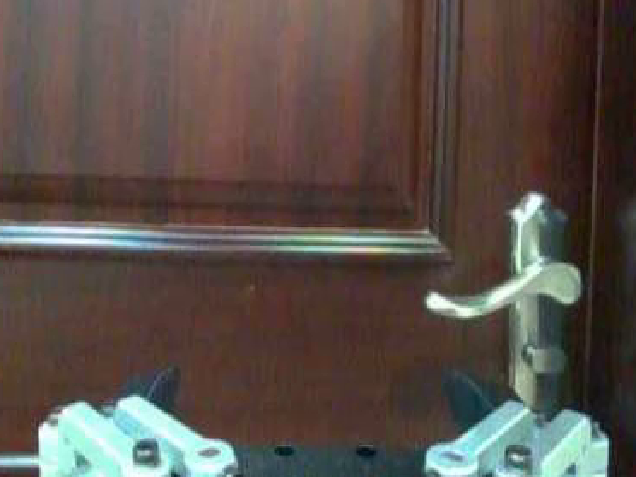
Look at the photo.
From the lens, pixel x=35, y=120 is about 41.0 cm away.
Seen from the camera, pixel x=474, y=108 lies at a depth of 44.7 cm.
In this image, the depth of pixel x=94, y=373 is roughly 43.0 cm.
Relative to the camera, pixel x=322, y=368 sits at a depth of 44.8 cm.
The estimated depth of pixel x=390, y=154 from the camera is 44.5 cm.
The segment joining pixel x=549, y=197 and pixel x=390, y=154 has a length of 13.1 cm.
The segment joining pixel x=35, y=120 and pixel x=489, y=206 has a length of 35.8 cm.
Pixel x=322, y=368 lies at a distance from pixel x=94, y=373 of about 17.8 cm.
